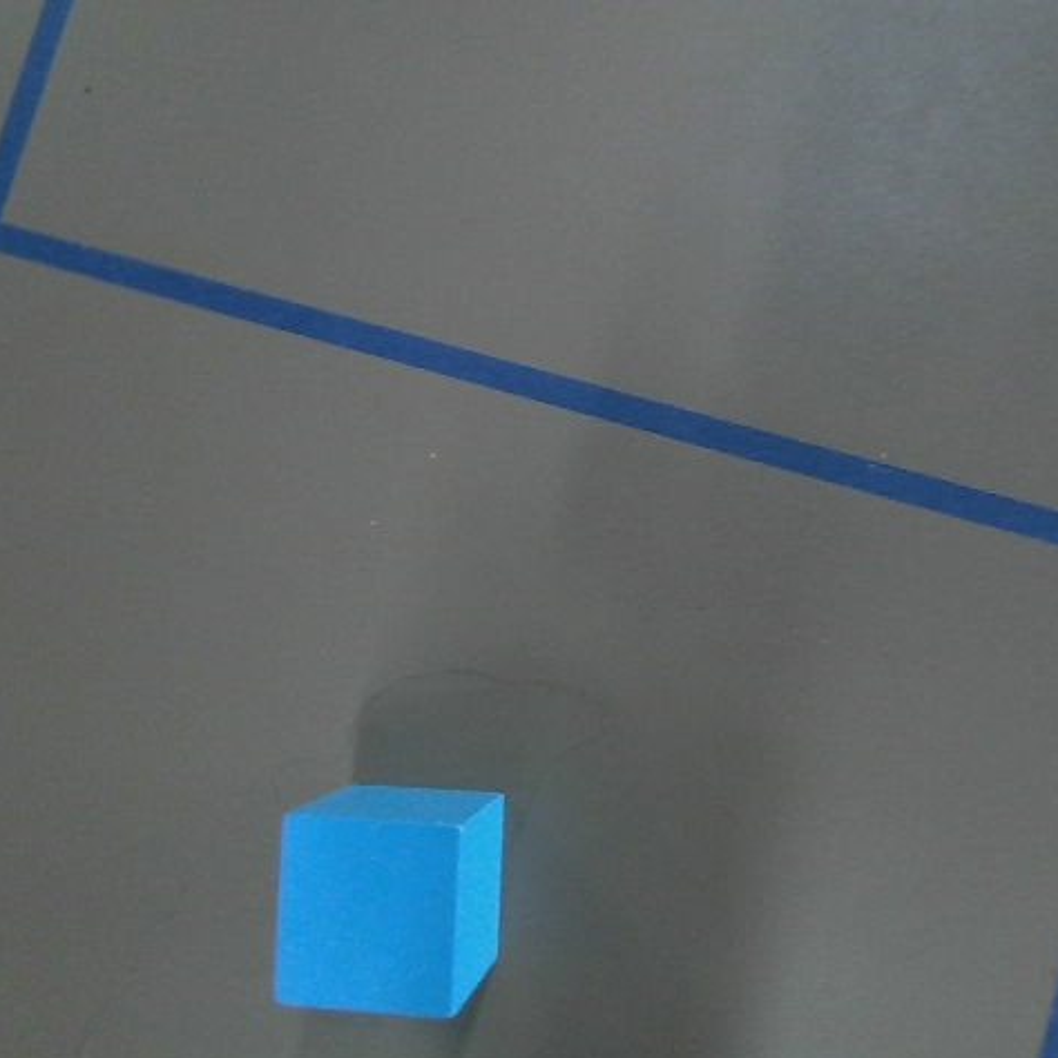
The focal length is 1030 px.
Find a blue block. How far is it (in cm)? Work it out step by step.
Position in the image: (389, 891)
Opposite edges: (383, 1012), (395, 789)
Apparent size = √((395 - 383)² + (1012 - 789)²) = 223 px
True size ≈ 6.1 cm
Distance = focal length · true size / apparent size = 1030 · 6.1 / 223 = 28.2 cm
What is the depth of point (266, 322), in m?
0.34
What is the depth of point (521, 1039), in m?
0.32
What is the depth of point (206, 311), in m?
0.34
